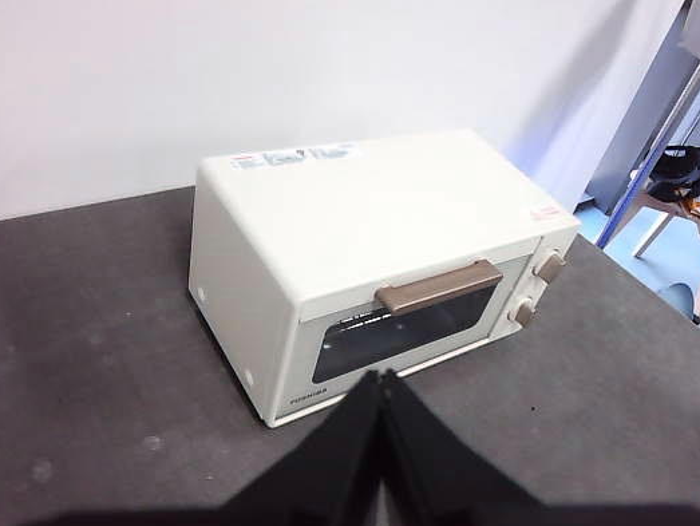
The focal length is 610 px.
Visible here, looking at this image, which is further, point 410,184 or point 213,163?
point 410,184

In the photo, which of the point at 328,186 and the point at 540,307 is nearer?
the point at 328,186

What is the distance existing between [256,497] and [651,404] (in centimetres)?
78.2

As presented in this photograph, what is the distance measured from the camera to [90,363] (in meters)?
0.64

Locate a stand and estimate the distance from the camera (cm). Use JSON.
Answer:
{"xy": [681, 103], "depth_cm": 116.9}

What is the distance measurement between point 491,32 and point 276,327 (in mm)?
763

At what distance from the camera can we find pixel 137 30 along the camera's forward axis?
0.70m

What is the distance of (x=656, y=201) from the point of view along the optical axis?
176.9 cm

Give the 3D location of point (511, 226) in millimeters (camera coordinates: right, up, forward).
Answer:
(164, 37, 608)

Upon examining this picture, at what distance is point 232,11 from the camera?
752mm

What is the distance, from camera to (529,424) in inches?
26.83

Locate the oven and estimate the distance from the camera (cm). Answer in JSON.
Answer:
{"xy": [371, 213], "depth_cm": 57.3}

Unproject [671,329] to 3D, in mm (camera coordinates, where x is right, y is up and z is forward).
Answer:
(464, -97, 861)

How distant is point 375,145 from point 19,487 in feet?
1.52

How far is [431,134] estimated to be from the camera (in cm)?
71.4

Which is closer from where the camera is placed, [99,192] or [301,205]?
[301,205]

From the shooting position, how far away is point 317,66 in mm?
884

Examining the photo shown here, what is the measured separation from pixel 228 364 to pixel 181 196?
30.8cm

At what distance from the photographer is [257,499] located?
81mm
